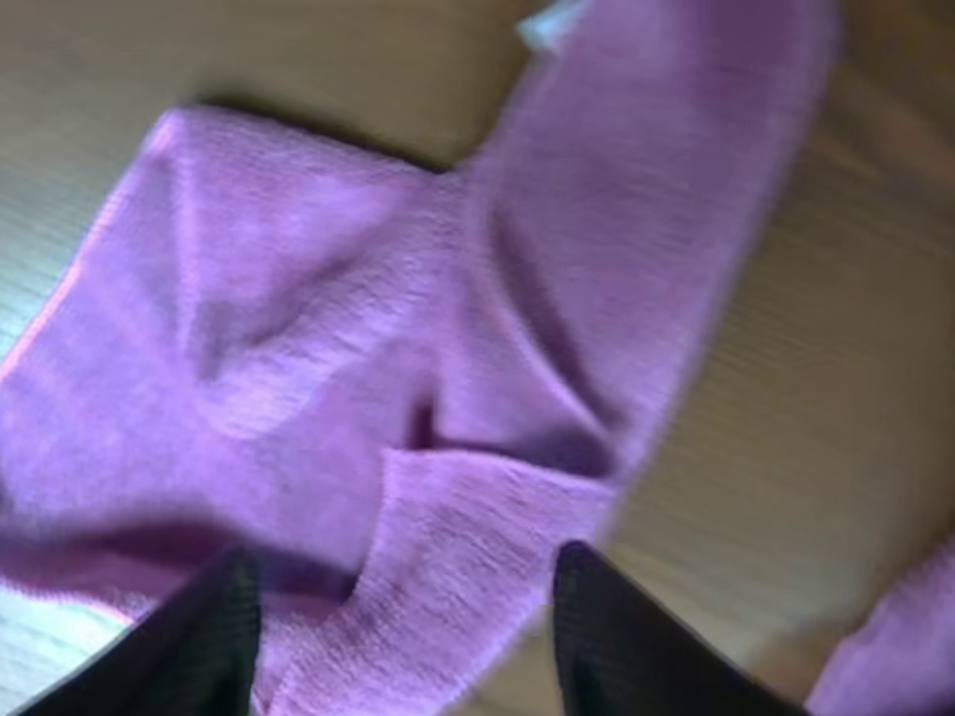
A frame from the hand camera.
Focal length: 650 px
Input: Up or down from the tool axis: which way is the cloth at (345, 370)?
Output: It's down in the gripper's frame.
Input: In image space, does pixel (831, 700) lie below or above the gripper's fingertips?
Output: Pixel (831, 700) appears below the gripper's fingertips in the picture.
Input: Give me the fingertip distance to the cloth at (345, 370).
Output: Around 11.9 centimeters, I'd say.
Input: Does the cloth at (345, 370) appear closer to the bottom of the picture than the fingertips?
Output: No.
